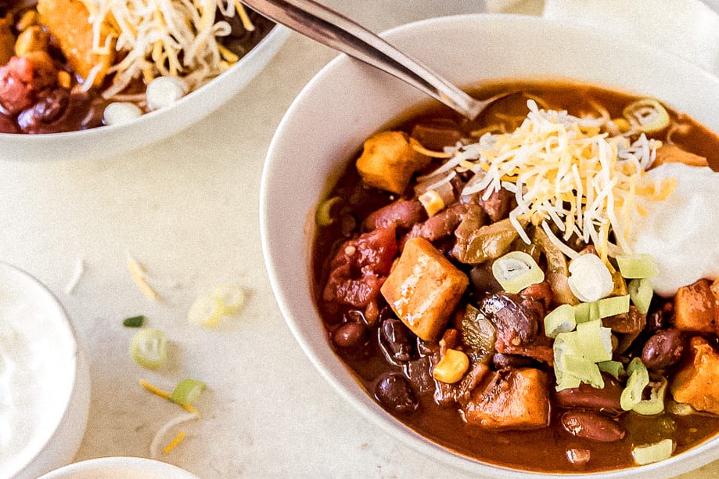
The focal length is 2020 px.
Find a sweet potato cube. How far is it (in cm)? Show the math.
Location: (424, 289)
Opposite edges: (418, 235), (429, 341)
Apparent size = sqrt((429 - 418)^2 + (341 - 235)^2) = 107 px
True size ≈ 2.8 cm
Distance = focal length * true size / apparent size = 2020 * 2.8 / 107 = 52.9 cm
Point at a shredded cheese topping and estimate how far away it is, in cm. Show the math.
Location: (567, 178)
Opposite edges: (463, 152), (666, 197)
Apparent size = sqrt((666 - 463)^2 + (197 - 152)^2) = 208 px
True size ≈ 5.5 cm
Distance = focal length * true size / apparent size = 2020 * 5.5 / 208 = 53.4 cm
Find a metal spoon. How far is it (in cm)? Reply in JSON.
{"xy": [334, 32], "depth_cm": 56.2}
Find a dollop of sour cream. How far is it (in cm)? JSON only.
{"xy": [704, 227], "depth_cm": 53.3}
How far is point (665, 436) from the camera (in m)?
0.511
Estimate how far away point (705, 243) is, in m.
0.532
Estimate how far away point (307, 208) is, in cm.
55.0
